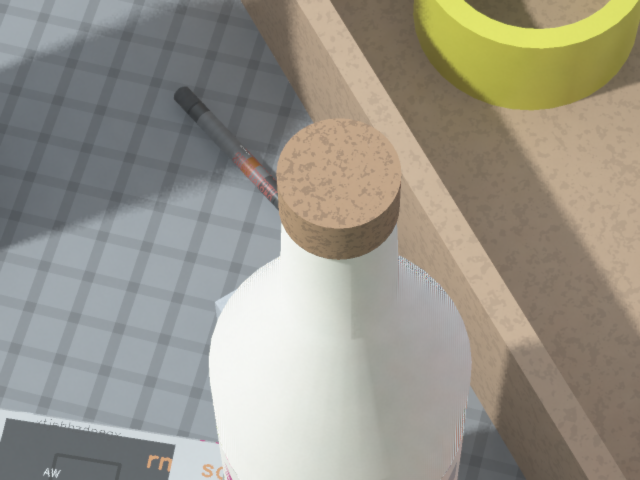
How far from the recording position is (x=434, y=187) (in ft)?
2.486

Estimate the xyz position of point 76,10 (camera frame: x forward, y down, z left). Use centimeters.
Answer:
(88.1, -9.6, 10.2)

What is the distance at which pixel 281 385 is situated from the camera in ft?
1.879

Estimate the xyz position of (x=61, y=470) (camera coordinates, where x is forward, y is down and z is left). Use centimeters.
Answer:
(70.6, 7.7, 8.7)

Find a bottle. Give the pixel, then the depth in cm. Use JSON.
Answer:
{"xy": [340, 332], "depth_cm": 55.0}

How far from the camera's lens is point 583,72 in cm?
83.6

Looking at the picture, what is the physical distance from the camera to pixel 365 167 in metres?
0.505

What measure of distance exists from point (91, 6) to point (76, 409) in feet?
0.595

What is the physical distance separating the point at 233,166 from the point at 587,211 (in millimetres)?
143

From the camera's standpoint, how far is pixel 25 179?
84.6cm

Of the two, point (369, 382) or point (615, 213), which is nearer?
point (369, 382)

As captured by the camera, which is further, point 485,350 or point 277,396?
point 485,350

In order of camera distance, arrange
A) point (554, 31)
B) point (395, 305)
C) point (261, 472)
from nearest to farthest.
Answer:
point (395, 305), point (261, 472), point (554, 31)

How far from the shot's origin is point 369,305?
0.541m

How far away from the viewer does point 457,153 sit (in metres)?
0.846

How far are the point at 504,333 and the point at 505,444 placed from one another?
76mm

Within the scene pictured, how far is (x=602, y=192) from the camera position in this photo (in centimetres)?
83.7
